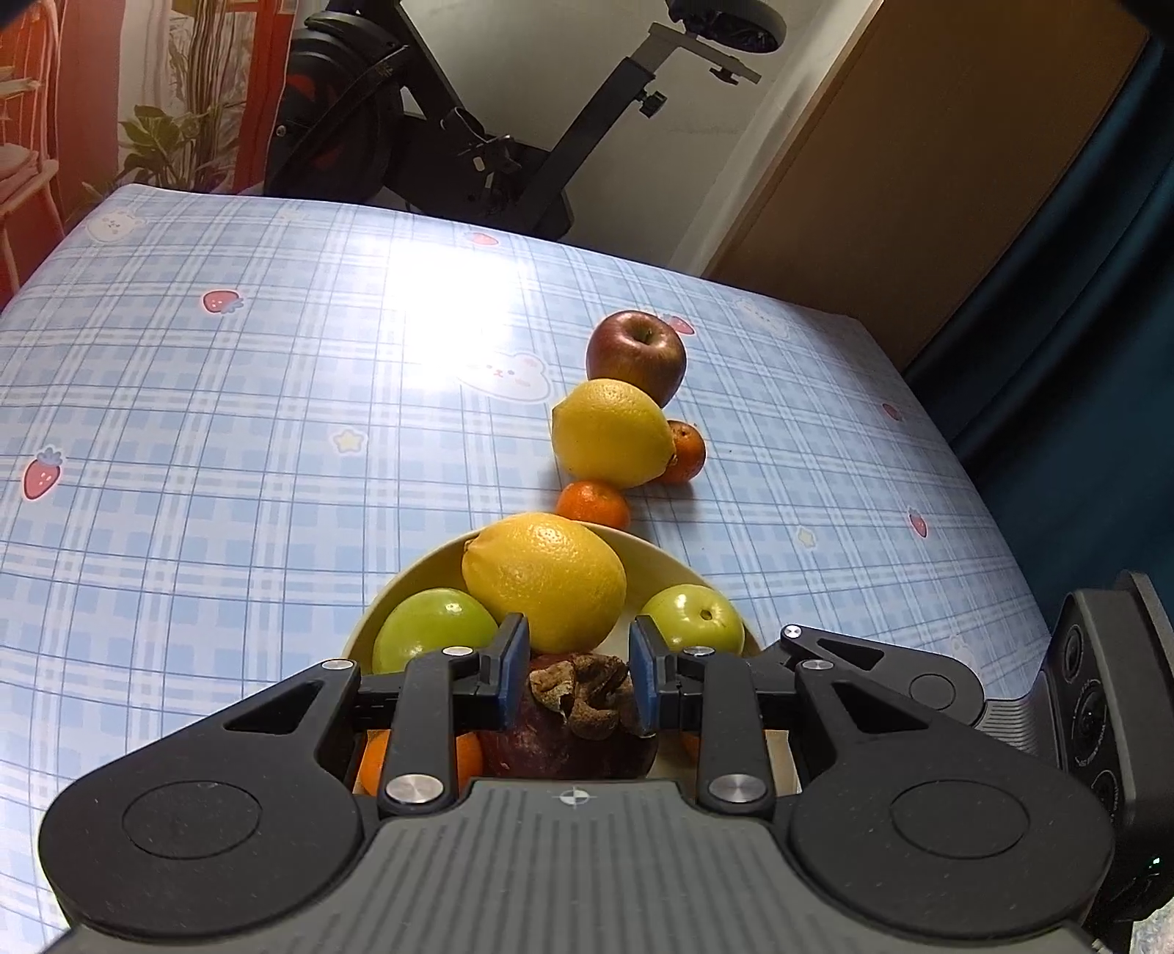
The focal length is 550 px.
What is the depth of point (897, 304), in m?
0.614
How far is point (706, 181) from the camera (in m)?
1.086
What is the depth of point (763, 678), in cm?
9.7
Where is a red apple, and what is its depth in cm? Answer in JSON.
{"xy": [637, 349], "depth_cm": 30.0}
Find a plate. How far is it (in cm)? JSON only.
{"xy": [650, 568], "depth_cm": 24.9}
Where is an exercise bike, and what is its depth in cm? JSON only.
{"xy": [344, 133], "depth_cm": 84.6}
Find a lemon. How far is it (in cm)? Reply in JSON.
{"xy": [544, 568], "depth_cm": 19.4}
